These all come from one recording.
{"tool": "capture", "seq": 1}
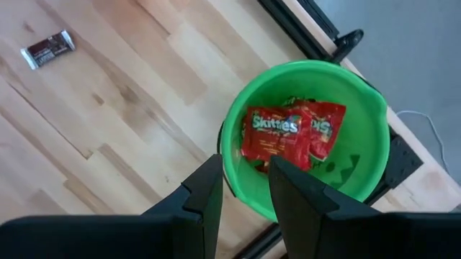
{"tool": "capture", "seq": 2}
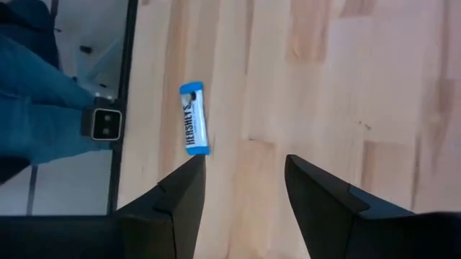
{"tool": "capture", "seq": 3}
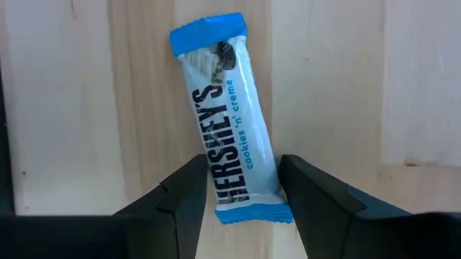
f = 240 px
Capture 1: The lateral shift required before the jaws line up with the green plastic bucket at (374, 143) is 6 inches right.
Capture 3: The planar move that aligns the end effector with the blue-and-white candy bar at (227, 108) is 0 inches left and 1 inch up.
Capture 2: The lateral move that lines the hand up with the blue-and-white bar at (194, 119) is 2 inches left.
